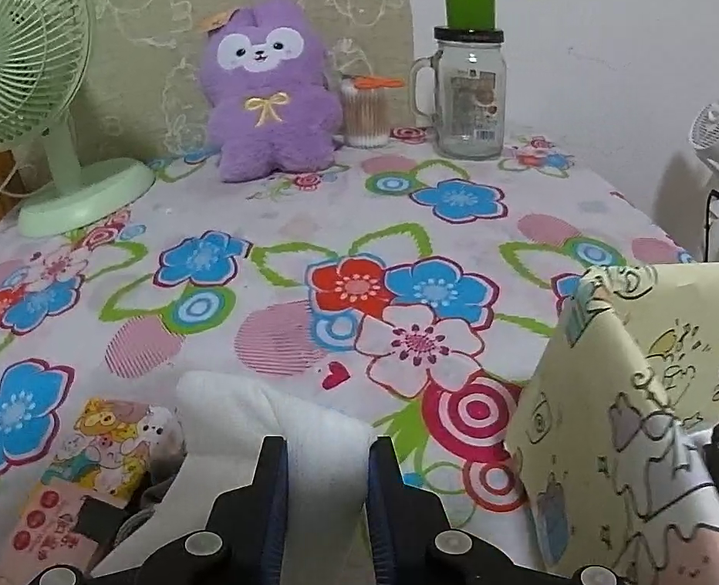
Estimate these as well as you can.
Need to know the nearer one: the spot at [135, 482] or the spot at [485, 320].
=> The spot at [135, 482]
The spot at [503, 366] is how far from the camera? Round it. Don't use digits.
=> Twenty-four centimetres
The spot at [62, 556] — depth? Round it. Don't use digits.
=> Twelve centimetres
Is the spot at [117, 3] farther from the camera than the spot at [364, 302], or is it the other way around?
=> The spot at [117, 3]
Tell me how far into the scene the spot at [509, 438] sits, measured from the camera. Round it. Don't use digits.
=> Eighteen centimetres
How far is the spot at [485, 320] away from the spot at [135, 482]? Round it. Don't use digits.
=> Twenty centimetres
